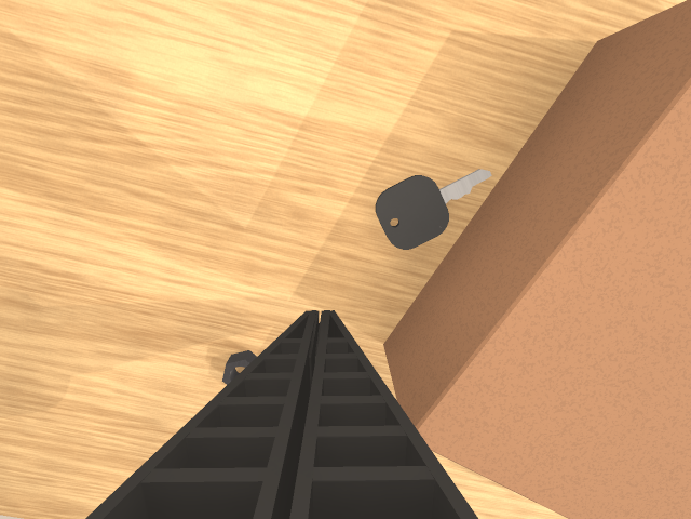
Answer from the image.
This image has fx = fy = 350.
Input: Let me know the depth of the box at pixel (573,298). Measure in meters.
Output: 0.097 meters
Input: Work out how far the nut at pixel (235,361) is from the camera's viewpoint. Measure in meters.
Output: 0.158 meters
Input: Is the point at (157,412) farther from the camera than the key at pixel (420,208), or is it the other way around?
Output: the point at (157,412)
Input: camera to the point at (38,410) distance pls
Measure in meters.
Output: 0.173 meters
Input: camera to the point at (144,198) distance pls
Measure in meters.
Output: 0.145 meters
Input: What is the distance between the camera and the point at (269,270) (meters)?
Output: 0.155 meters
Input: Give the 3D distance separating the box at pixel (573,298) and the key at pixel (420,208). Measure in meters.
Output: 0.067 meters
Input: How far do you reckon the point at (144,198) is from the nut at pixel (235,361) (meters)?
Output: 0.081 meters
